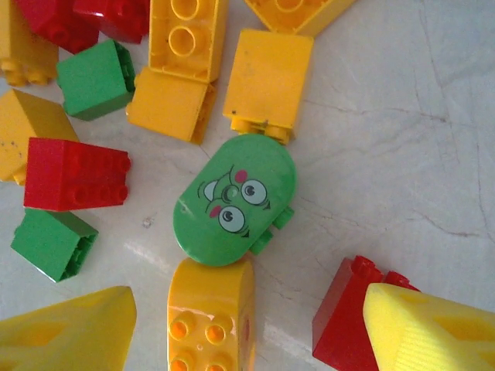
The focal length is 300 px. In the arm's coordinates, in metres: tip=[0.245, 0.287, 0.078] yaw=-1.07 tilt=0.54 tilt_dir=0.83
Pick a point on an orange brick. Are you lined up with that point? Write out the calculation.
Orange brick: pixel (210, 316)
Where the gripper would land: (272, 259)
Error right in the picture ≈ -0.021 m
Error up in the picture ≈ -0.017 m
Picture right, in the arm's axes = (cos(yaw), sin(yaw)) = (cos(-1.07), sin(-1.07)) = (0.480, -0.877)
Picture up, in the arm's axes = (-sin(yaw), cos(yaw)) = (0.877, 0.480)
Move = error right × picture right + error up × picture up = -0.021 × (0.480, -0.877) + (-0.017) × (0.877, 0.480) = (-0.025, 0.010) m
Target = tip + move = (0.245, 0.287) + (-0.025, 0.010) = (0.220, 0.297) m
Distance to move = √((-0.025)² + 0.010²) = 0.027 m
Lined up (within 0.02 m)? 0.027 ≥ 0.02, so no
